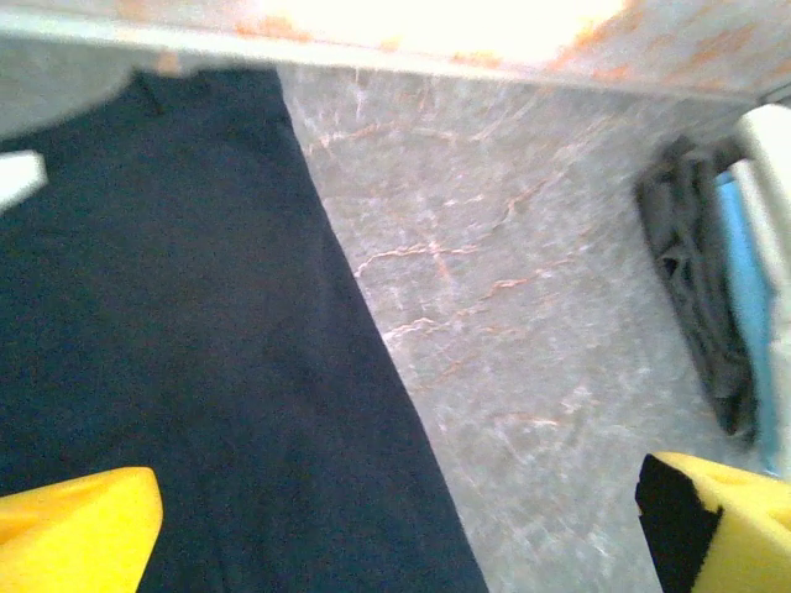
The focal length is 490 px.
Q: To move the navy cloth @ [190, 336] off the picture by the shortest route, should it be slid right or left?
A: left
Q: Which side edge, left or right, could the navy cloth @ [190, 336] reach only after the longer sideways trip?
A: right
